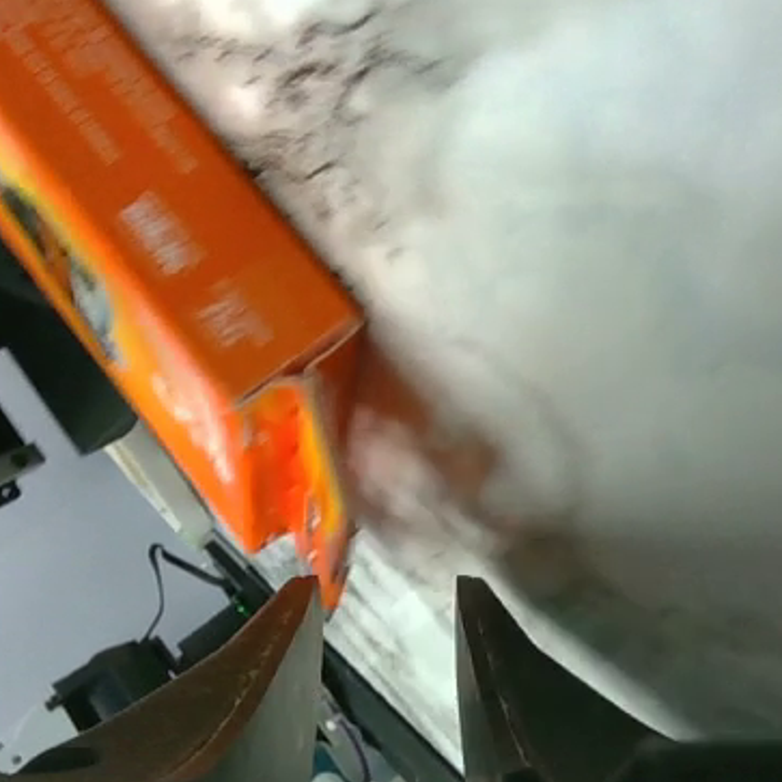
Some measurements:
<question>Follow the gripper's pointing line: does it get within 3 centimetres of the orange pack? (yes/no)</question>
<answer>No</answer>
